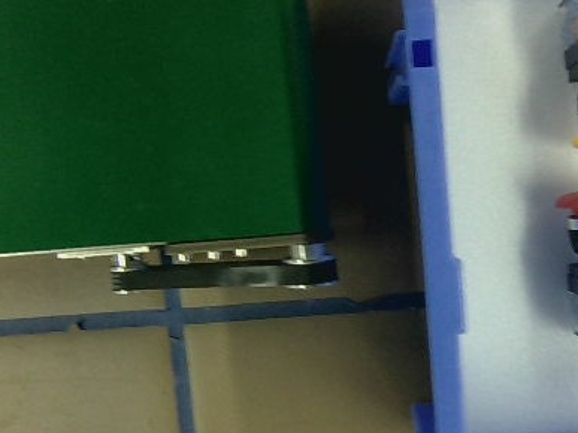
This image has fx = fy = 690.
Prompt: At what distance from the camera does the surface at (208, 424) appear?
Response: 41.9 cm.

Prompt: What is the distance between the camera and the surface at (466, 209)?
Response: 38.5 cm.

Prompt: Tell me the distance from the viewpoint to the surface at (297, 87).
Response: 33.1 cm.

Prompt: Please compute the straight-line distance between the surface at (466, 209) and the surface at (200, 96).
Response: 16.0 cm.

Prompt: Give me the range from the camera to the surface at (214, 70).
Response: 33.2 cm.

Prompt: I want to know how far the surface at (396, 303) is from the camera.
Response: 40.1 cm.

